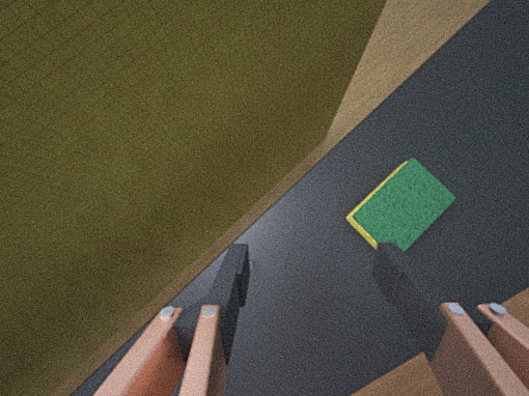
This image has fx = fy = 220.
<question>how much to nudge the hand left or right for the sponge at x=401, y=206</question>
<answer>Right: 0.11 m.</answer>
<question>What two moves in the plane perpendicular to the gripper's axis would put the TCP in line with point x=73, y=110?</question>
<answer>Left: 0.22 m and up: 0.08 m.</answer>
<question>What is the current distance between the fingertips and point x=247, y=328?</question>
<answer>0.16 m.</answer>
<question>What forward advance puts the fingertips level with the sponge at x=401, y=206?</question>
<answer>0.10 m.</answer>
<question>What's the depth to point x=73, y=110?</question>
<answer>0.21 m.</answer>
